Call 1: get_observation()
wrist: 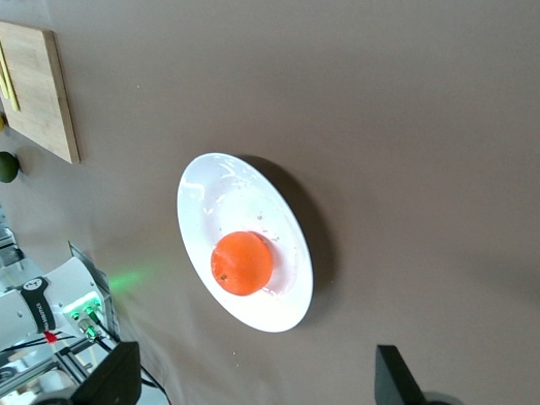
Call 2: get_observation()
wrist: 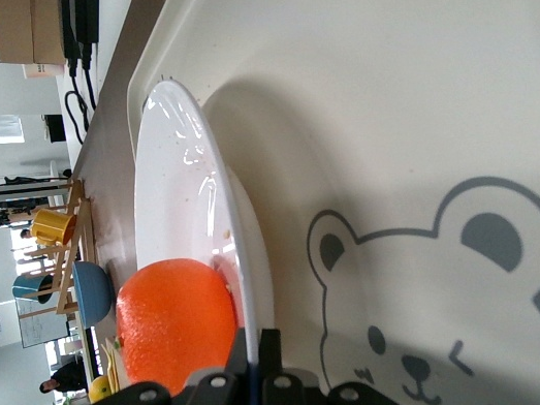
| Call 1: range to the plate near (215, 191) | 19.2 in |
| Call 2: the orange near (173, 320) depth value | 7.9 in |
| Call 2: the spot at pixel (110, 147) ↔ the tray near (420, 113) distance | 21.5 in |
